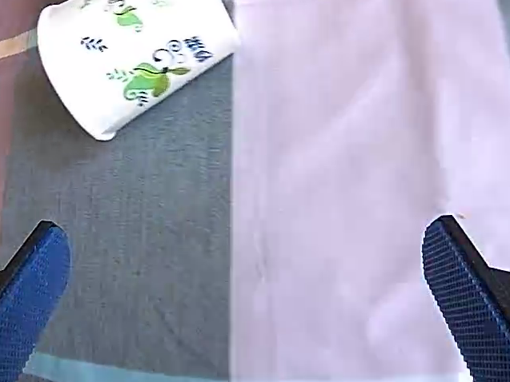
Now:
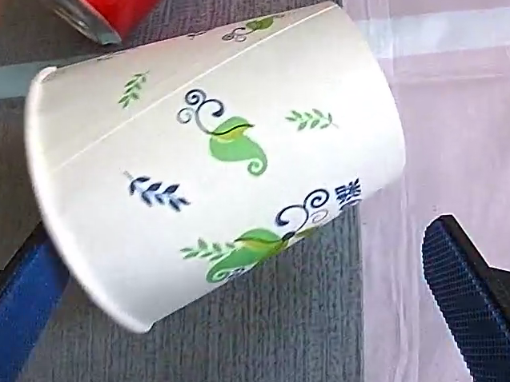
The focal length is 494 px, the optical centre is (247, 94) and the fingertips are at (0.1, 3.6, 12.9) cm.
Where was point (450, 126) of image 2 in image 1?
[291, 22]
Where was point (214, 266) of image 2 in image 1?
[125, 86]
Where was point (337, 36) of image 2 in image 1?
out of view
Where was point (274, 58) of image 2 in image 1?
out of view
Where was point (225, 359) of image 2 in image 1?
[153, 172]
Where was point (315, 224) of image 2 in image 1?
[180, 66]
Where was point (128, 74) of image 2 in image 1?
out of view
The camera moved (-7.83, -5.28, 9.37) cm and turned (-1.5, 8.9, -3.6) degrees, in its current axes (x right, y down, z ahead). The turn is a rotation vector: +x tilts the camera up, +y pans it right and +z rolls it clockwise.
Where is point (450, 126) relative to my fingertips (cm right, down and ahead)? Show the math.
Same point in image 1: (291, 22)
Lens distortion: large, but it mostly cancels out here
Without the rotation = (291, 22) rotated by (1.5, -8.9, 3.6) degrees = (219, 9)
Parallax in x = 219 - 450 = -231 px
Pixels from centre = 219 - 247 = -28 px
Depth = (focal length * move right - pixels from centre * move ahead) / parallax = (494 * (-7.83) - (-28) * 9.37) / (-231) = (-3868.02 - (-262.36)) / (-231) = -3605.66 / (-231) = 15.6 cm
Right of the camera: about 6.8 cm
Down from the camera: about 1.1 cm
Offset = (right, down, depth) - fingertips = (6.8, 1.1, 15.6) - (0.1, 3.6, 12.9) = (6.7, -2.5, 2.7) cm
Between the fingers? no
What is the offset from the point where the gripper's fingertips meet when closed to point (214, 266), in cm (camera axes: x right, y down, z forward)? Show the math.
Same point in image 1: (125, 86)
Lens distortion: small
Without the rotation = (125, 86) rotated by (1.5, -8.9, 3.6) degrees = (41, 62)
Parallax in y = 62 - 266 = -204 px
Pixels from centre = 62 - 94 = -32 px
Depth = (focal length * move down - pixels from centre * move ahead) / parallax = (494 * (-5.28) - (-32) * 9.37) / (-204) = (-2608.32 - (-299.84)) / (-204) = -2308.48 / (-204) = 11.3 cm
Right of the camera: about -0.8 cm
Down from the camera: about 4.1 cm
Offset = (right, down, depth) - fingertips = (-0.8, 4.1, 11.3) - (0.1, 3.6, 12.9) = (-0.9, 0.5, -1.6) cm
Between the fingers? yes
